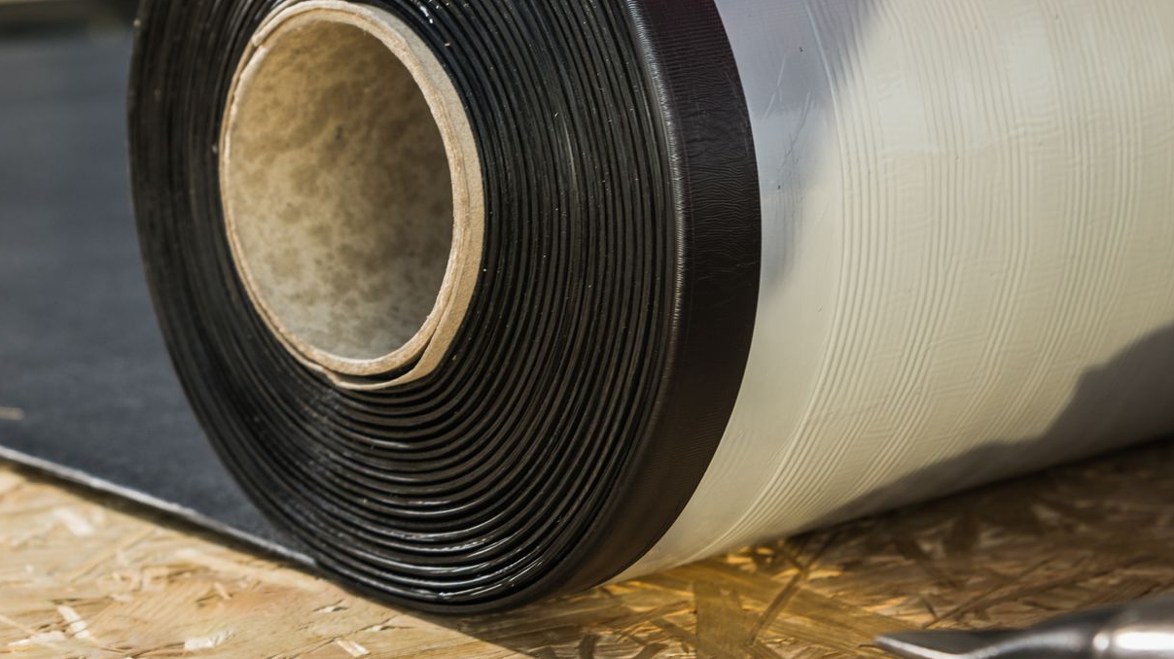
Does the roll of black rubber near (556, 182) fall at a range of less than 30 cm from the camera? (yes/no) -> No.
How far does the camera sit from the cardboard core tube in cm? Tell me briefly. -> 71.1 cm from the camera.
how far is it the roll of black rubber near (556, 182) to the cardboard core tube near (350, 192)
Give it in cm. Answer in a sentence. -> That's roughly 10.1 cm.
What distance is point (624, 120) from the camera at in cm? Tell me briefly. -> 59.9 cm from the camera.
From the camera, how far is point (264, 405) in cm? Answer in a sentence. -> It's roughly 69.7 cm from the lens.
How far does point (760, 315) lie from the point of view of this shot in cm? Tell me briefly. -> Roughly 59.5 cm from the viewpoint.
distance camera point (231, 428)
Give it in cm. Answer in a sentence. -> It's 70.7 cm away.
